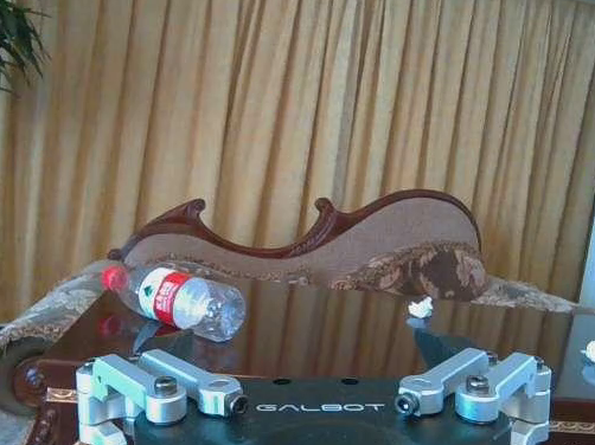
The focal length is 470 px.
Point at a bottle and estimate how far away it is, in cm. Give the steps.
Position in the image: (167, 295)
Edges: (165, 323), (180, 273)
Size in the image = √((180 − 165)² + (323 − 273)²) = 52 px
Real size ≈ 6.0 cm
Depth = focal length × real size / size in the image = 470 × 6.0 / 52 = 54.2 cm
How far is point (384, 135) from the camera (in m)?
2.686
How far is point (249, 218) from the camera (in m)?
2.598
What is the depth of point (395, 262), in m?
1.934
